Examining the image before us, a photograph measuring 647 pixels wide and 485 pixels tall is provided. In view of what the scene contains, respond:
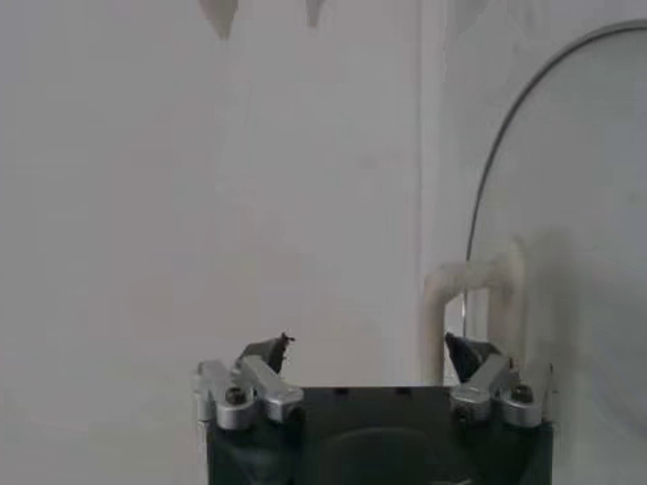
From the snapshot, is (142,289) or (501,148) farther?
(142,289)

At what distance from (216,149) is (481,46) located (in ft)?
1.06

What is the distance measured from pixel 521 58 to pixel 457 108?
0.12 m

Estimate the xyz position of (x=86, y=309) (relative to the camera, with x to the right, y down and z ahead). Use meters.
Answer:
(-0.285, 0.080, 0.531)

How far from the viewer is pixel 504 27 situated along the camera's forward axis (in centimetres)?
26.7

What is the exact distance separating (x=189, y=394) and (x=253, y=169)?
0.956ft

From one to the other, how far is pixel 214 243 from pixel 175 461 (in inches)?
11.14

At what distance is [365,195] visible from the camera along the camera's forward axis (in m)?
0.54

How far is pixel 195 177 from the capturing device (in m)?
0.52

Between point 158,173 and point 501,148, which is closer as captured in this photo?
point 501,148

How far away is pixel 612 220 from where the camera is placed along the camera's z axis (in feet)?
0.54

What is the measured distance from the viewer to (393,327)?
55.6cm

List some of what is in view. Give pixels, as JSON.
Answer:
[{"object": "handle", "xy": [473, 297]}]

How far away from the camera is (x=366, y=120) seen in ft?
1.75

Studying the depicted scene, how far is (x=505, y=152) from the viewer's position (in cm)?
26.7

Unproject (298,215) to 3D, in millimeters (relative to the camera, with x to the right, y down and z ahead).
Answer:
(-30, -33, 536)

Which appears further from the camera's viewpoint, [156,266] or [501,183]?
[156,266]

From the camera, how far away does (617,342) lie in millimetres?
161
